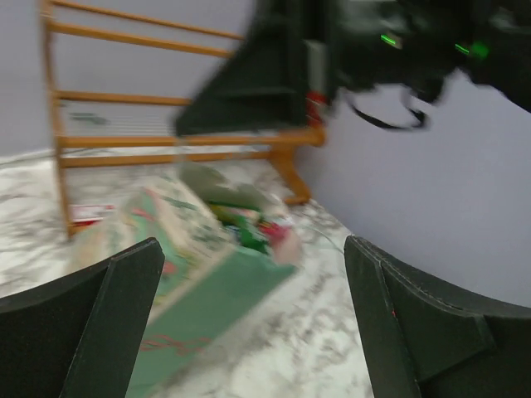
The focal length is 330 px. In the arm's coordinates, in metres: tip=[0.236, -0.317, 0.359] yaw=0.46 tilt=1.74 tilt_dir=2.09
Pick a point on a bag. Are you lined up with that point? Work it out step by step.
Bag: pixel (207, 290)
Going straight down, the gripper lands: below the picture
Error right in the picture ≈ -0.001 m
Error up in the picture ≈ 0.062 m
Picture right, in the arm's axes = (cos(yaw), sin(yaw)) = (cos(0.46), sin(0.46)) = (0.896, 0.444)
Picture up, in the arm's axes = (-sin(yaw), cos(yaw)) = (-0.444, 0.896)
Move = error right * picture right + error up * picture up = -0.001 * (0.896, 0.444) + 0.062 * (-0.444, 0.896) = (-0.028, 0.055) m
New position = tip + move = (0.236, -0.317) + (-0.028, 0.055) = (0.208, -0.262) m
Distance to move = sqrt((-0.028)^2 + 0.055^2) = 0.062 m
Lined up (within 0.02 m)? 0.062 >= 0.02, so no
